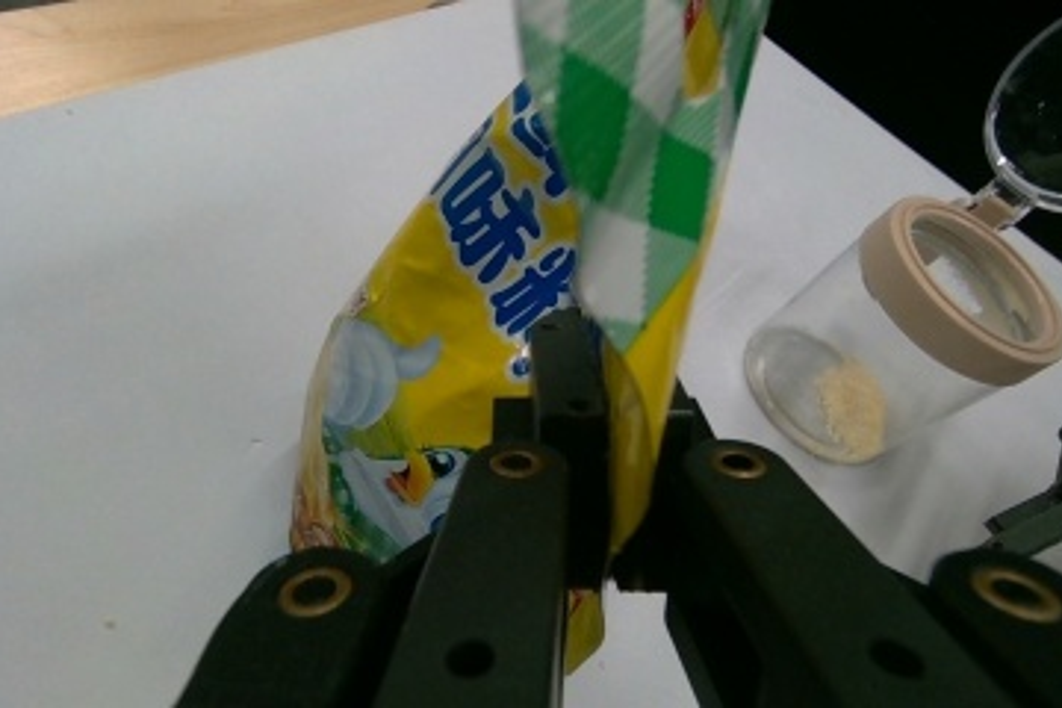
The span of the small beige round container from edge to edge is 0.071 meters.
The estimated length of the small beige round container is 0.115 meters.
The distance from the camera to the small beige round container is 0.223 meters.
